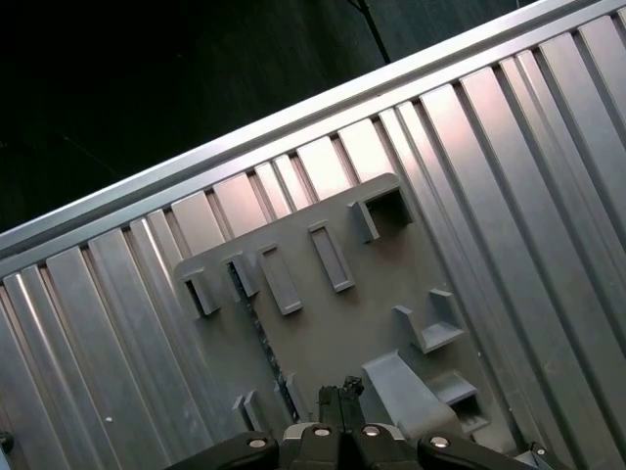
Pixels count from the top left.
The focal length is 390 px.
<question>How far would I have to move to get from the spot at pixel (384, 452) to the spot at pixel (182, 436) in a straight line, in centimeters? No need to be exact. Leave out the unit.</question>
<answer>28</answer>
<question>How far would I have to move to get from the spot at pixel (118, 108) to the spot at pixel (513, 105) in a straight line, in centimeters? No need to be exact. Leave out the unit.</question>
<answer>113</answer>
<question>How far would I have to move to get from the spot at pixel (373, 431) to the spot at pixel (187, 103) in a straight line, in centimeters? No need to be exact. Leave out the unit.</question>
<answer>120</answer>
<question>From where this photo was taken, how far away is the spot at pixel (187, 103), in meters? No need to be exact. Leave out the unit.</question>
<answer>1.15</answer>
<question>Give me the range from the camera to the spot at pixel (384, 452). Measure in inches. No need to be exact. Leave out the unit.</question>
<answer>4</answer>
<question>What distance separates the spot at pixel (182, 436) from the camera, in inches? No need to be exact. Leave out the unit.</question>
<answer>13</answer>
